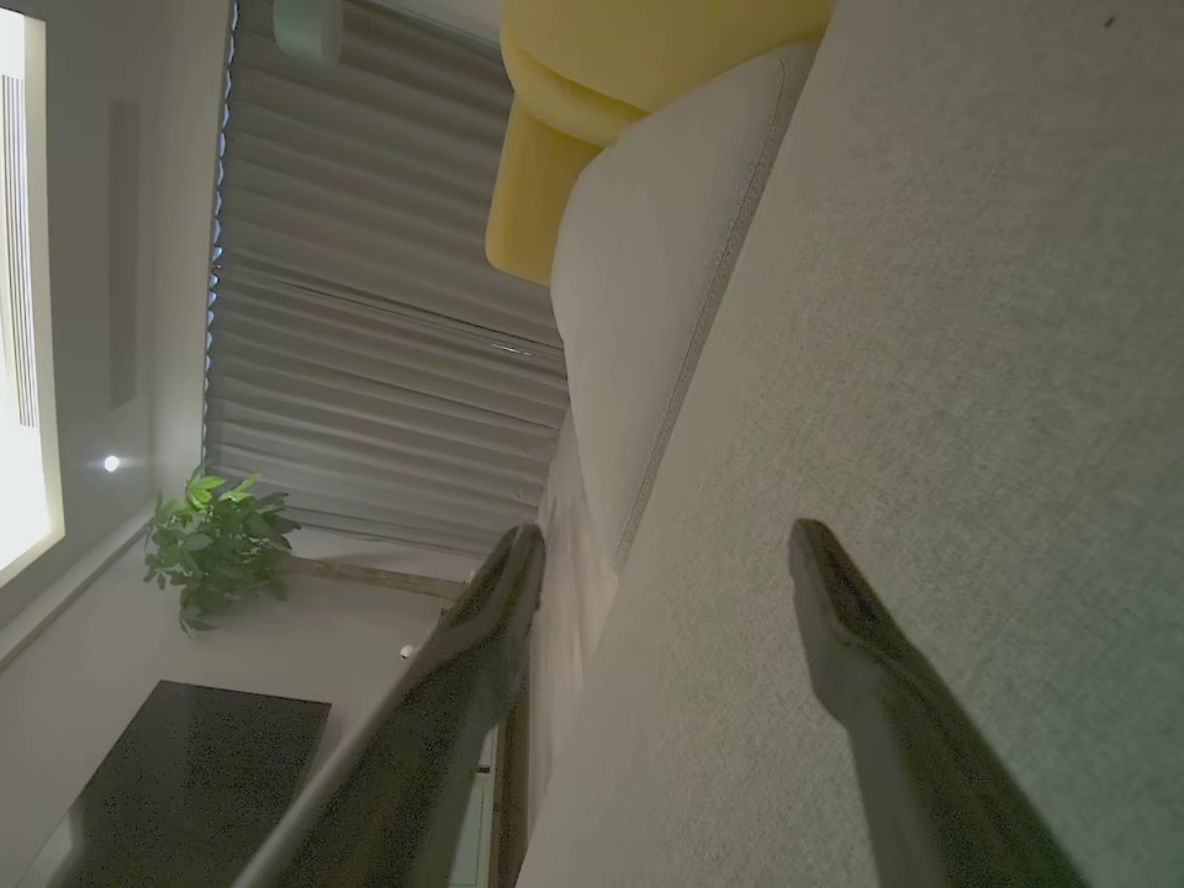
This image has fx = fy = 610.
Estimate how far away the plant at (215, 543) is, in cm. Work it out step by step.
True size ≈ 69.2 cm
Edge pixels: (147, 574), (281, 514)
Size in pixels = √((281 − 147)² + (574 − 514)²) = 147 px
Distance from the camera = focal length × true size / size in pixels = 610 × 69.2 / 147 = 287.2 cm
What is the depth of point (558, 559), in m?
2.871
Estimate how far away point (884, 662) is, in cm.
7.4
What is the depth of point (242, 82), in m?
2.831
